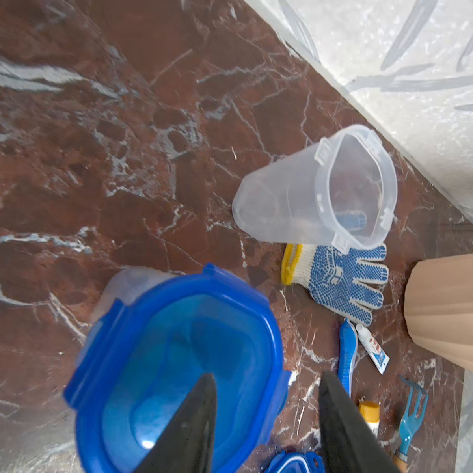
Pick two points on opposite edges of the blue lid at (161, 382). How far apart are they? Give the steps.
Real span ~ 8.5 cm
Opposite edges: (70, 406), (282, 352)
Span in the image = sqrt((282 - 70)**2 + (406 - 352)**2) = 219 px
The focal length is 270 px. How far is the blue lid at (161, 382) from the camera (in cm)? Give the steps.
Depth = focal length * real span / span in the image = 270 * 8.5 / 219 = 10.5 cm
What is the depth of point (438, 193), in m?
0.56
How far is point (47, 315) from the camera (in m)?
0.20
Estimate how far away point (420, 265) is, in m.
0.49
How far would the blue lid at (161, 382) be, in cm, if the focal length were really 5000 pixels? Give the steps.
Depth = focal length * real span / span in the image = 5000 * 8.5 / 219 = 194.1 cm
